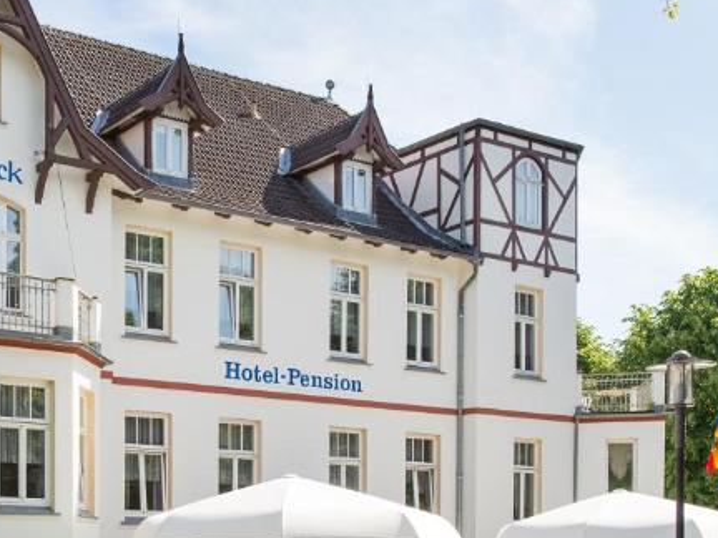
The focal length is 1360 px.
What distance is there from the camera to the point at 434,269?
1171 inches

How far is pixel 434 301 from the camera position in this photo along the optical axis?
1177 inches

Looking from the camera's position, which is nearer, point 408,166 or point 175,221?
point 175,221

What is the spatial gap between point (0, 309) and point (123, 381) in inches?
150

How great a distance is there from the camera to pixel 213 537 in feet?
52.5

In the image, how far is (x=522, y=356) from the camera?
31.1 m

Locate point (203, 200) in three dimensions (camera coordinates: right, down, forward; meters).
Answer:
(-2.91, -1.30, 25.50)

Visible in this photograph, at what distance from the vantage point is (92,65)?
1085 inches

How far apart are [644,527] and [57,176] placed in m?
11.1

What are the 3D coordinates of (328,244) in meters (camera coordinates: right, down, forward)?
(-0.64, -0.49, 27.77)

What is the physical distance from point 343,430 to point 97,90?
8433mm

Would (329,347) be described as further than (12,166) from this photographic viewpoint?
Yes

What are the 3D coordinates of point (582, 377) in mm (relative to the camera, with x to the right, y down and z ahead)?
(5309, 2637, 33514)

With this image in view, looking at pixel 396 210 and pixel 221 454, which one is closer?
pixel 221 454

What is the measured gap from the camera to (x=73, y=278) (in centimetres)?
2224

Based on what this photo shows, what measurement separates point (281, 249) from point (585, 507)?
856 centimetres

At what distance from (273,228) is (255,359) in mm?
2596

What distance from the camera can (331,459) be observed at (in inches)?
1075

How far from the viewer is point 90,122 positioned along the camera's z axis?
26.1 meters

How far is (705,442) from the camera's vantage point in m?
51.8

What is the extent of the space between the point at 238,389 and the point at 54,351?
19.0 feet
